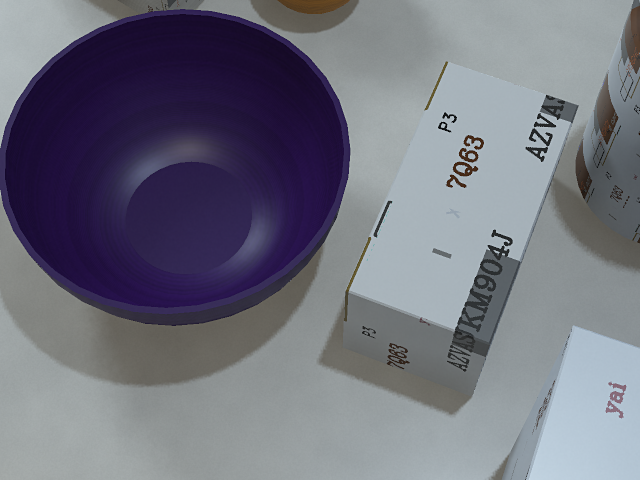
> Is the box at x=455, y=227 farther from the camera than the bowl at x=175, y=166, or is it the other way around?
The bowl, it's more distant.
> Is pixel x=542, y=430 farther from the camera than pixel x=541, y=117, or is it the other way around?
Pixel x=541, y=117, it's more distant.
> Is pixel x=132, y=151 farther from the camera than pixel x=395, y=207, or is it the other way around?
Pixel x=132, y=151, it's more distant.
